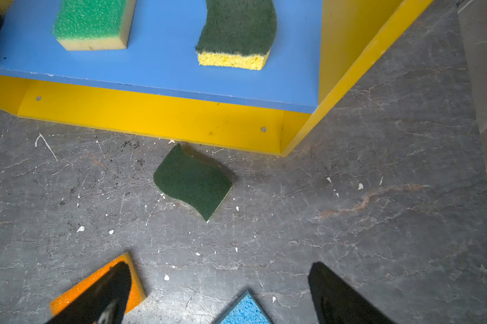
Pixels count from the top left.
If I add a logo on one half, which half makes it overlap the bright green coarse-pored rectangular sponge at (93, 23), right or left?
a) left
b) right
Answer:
a) left
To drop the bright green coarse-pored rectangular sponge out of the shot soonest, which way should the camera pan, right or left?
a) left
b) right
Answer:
b) right
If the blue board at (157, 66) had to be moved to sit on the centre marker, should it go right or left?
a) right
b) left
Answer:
a) right
